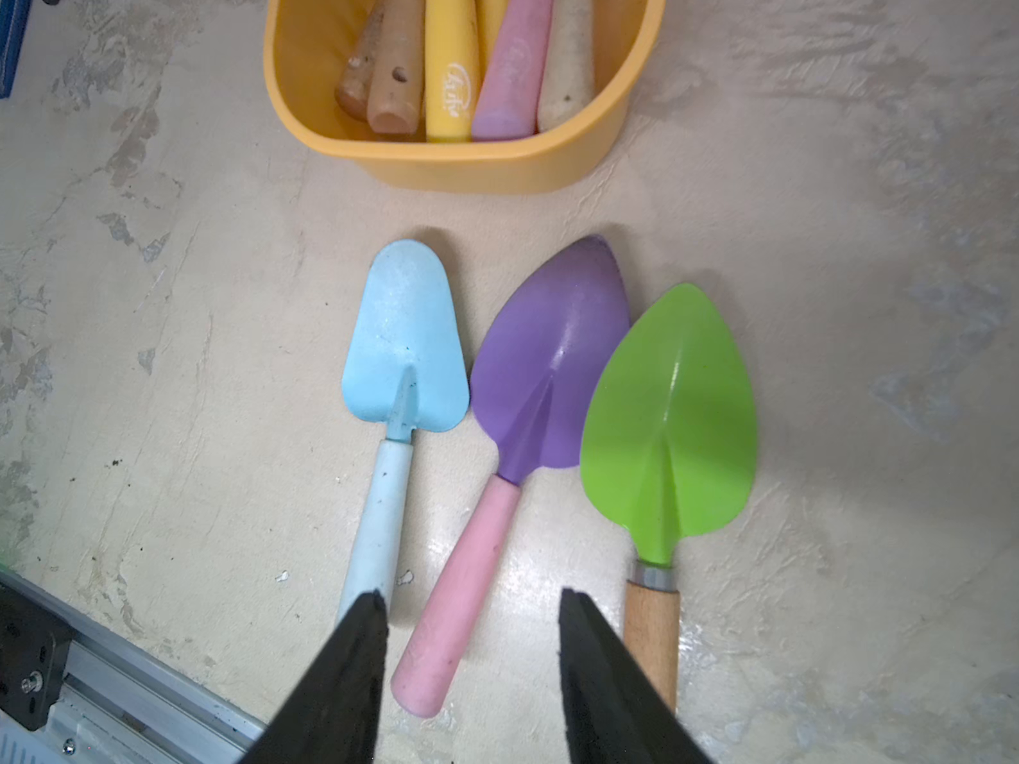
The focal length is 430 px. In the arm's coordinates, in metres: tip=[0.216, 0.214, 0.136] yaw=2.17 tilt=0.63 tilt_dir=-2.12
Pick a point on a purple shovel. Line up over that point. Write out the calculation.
Purple shovel: pixel (561, 324)
Spot straight below the gripper: (544, 510)
Error right in the image ~ 0.011 m
Error up in the image ~ 0.086 m
Image right, in the arm's axes = (cos(yaw), sin(yaw)) = (cos(2.17), sin(2.17)) = (-0.564, 0.826)
Image up, in the arm's axes = (-sin(yaw), cos(yaw)) = (-0.826, -0.564)
Move = error right * image right + error up * image up = 0.011 * (-0.564, 0.826) + 0.086 * (-0.826, -0.564) = (-0.077, -0.039) m
Goal = tip + move = (0.216, 0.214) + (-0.077, -0.039) = (0.139, 0.175) m
Distance to move = sqrt((-0.077)**2 + (-0.039)**2) = 0.086 m
Lined up to begin with (within 0.02 m)? 0.086 >= 0.02, so no
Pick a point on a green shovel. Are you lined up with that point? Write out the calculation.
Green shovel: pixel (667, 447)
Spot straight below the gripper: (544, 510)
Error right in the image ~ 0.057 m
Error up in the image ~ 0.031 m
Image right, in the arm's axes = (cos(yaw), sin(yaw)) = (cos(2.17), sin(2.17)) = (-0.564, 0.826)
Image up, in the arm's axes = (-sin(yaw), cos(yaw)) = (-0.826, -0.564)
Move = error right * image right + error up * image up = 0.057 * (-0.564, 0.826) + 0.031 * (-0.826, -0.564) = (-0.058, 0.030) m
Goal = tip + move = (0.216, 0.214) + (-0.058, 0.030) = (0.158, 0.244) m
Distance to move = sqrt((-0.058)**2 + 0.030**2) = 0.065 m
Lined up (within 0.02 m)? 0.065 >= 0.02, so no
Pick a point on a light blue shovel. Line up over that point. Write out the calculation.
Light blue shovel: pixel (402, 383)
Spot straight below the gripper: (544, 510)
Error right in the image ~ -0.075 m
Error up in the image ~ 0.061 m
Image right, in the arm's axes = (cos(yaw), sin(yaw)) = (cos(2.17), sin(2.17)) = (-0.564, 0.826)
Image up, in the arm's axes = (-sin(yaw), cos(yaw)) = (-0.826, -0.564)
Move = error right * image right + error up * image up = -0.075 * (-0.564, 0.826) + 0.061 * (-0.826, -0.564) = (-0.008, -0.096) m
Goal = tip + move = (0.216, 0.214) + (-0.008, -0.096) = (0.208, 0.118) m
Distance to move = sqrt((-0.008)**2 + (-0.096)**2) = 0.096 m
Lined up to begin with (within 0.02 m)? 0.096 >= 0.02, so no
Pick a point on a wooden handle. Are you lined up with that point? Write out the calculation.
Wooden handle: pixel (394, 110)
Spot straight below the gripper: (544, 510)
Error right in the image ~ -0.056 m
Error up in the image ~ 0.169 m
Image right, in the arm's axes = (cos(yaw), sin(yaw)) = (cos(2.17), sin(2.17)) = (-0.564, 0.826)
Image up, in the arm's axes = (-sin(yaw), cos(yaw)) = (-0.826, -0.564)
Move = error right * image right + error up * image up = -0.056 * (-0.564, 0.826) + 0.169 * (-0.826, -0.564) = (-0.108, -0.142) m
Goal = tip + move = (0.216, 0.214) + (-0.108, -0.142) = (0.108, 0.072) m
Distance to move = sqrt((-0.108)**2 + (-0.142)**2) = 0.178 m
Lined up (within 0.02 m)? 0.178 >= 0.02, so no
